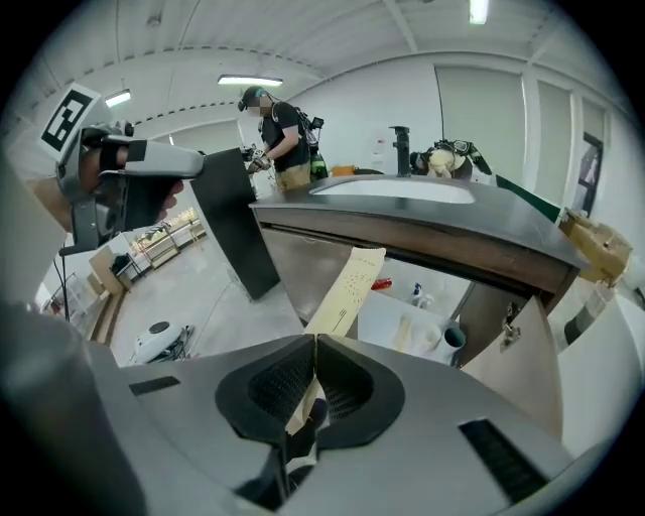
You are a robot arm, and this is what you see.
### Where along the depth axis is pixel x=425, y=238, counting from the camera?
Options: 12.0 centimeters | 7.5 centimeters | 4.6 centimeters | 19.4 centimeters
19.4 centimeters

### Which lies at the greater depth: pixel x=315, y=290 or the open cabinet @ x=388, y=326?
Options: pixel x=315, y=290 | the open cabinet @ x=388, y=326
the open cabinet @ x=388, y=326

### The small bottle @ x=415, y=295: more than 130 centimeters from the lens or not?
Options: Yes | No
No

